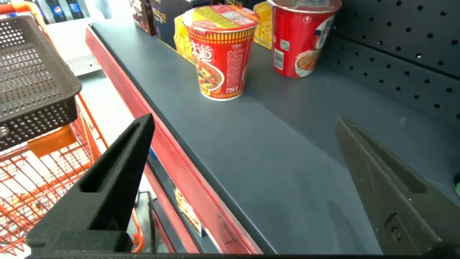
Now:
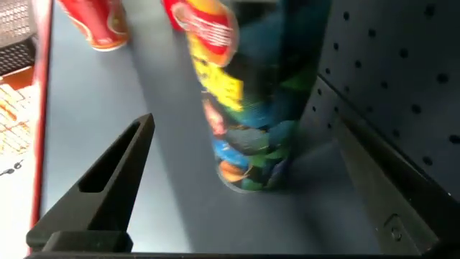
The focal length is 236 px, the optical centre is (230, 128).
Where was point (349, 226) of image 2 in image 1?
out of view
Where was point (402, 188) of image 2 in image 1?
on the gripper
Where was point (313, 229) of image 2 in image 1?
out of view
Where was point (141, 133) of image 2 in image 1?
on the gripper
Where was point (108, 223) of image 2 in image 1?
on the gripper
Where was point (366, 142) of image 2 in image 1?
on the gripper
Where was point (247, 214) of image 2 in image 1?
out of view
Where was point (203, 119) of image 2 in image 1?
hidden
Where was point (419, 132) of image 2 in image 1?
out of view
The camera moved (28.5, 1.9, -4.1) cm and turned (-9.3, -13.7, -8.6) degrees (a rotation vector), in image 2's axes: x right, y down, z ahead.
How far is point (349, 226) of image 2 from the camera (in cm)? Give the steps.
In image 1: out of view, so can't triangulate
Estimated depth ≈ 20.7 cm
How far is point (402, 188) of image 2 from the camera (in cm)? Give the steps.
In image 1: it moves with the camera, so can't triangulate
Estimated depth ≈ 7.7 cm
